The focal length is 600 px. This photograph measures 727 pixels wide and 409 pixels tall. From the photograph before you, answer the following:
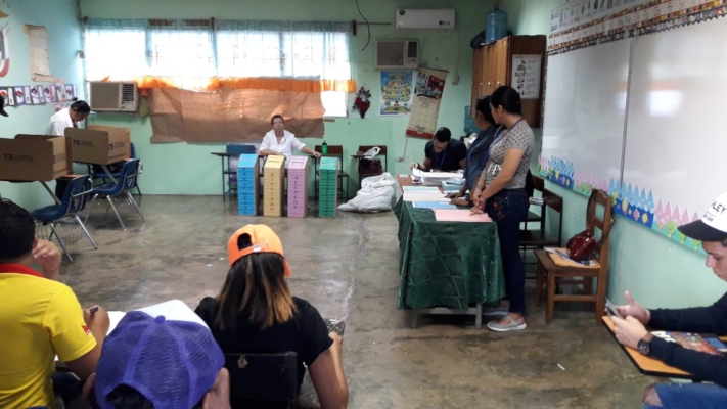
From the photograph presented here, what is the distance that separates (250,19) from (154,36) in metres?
1.34

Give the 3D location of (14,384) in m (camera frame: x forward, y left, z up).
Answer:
(1.62, 0.93, -0.48)

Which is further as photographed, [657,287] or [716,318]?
[657,287]

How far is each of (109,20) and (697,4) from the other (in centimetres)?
762

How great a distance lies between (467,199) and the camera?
4246 millimetres

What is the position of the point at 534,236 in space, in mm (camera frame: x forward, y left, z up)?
(4629, -1309, -247)

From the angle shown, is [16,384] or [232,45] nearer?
[16,384]

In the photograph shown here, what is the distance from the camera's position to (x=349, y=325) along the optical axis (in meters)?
4.03

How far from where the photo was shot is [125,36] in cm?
841

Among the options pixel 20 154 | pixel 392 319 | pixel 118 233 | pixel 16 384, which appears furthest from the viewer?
pixel 118 233

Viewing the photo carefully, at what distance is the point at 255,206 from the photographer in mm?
7422

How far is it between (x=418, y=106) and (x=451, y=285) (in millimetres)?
5210

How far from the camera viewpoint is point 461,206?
4.13 metres

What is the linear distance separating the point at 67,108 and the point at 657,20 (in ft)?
21.0

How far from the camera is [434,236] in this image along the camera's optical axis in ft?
12.1

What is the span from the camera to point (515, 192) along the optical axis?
3.83 meters

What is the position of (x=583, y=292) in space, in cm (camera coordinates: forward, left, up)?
(439, -160, -64)

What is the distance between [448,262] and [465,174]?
117cm

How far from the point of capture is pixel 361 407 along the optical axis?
3.00m

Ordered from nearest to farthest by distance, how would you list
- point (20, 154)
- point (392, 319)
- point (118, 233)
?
1. point (392, 319)
2. point (20, 154)
3. point (118, 233)

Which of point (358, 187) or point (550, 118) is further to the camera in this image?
point (358, 187)

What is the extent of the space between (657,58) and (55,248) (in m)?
3.28

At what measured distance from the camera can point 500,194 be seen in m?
3.84
